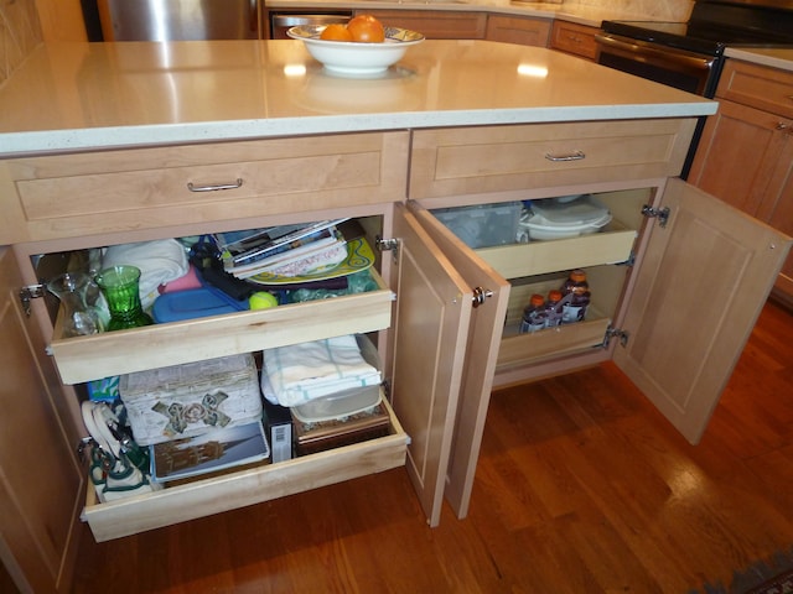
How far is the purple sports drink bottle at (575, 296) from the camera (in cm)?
166.0
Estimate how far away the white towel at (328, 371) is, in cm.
125.8
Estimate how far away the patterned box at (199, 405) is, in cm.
120.9
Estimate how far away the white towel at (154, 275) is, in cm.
120.3
